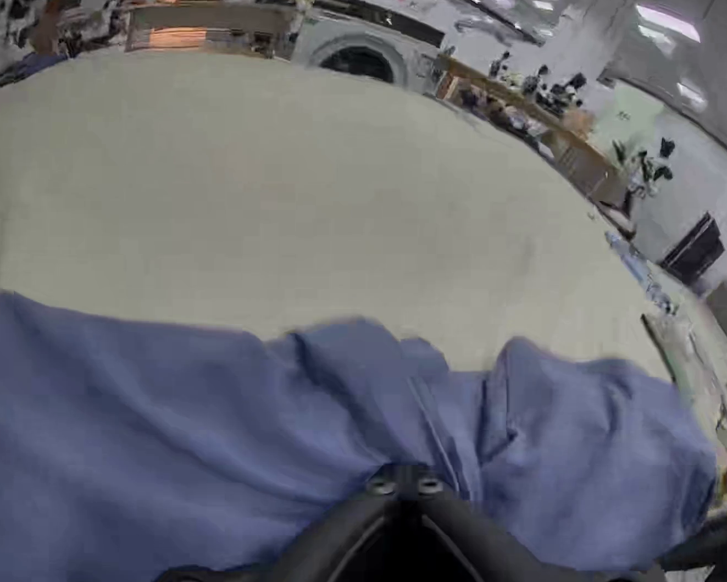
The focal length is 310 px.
State how much farther from the camera the point at [553, 99] is than the point at [644, 195].
=> 52.7 centimeters more distance.
Report the depth value at the point at [229, 92].
=> Close to 39.9 centimeters.
Say the depth of the point at [224, 253].
=> Roughly 17.7 centimeters.
Can you tell how far the point at [589, 290] is from the camera?
=> Looks like 33.3 centimeters.
Distance of the point at [561, 336] from the lens?
=> Maybe 23.8 centimeters.
At what distance from the camera does the point at [620, 188] appear?
=> Maybe 287.3 centimeters.
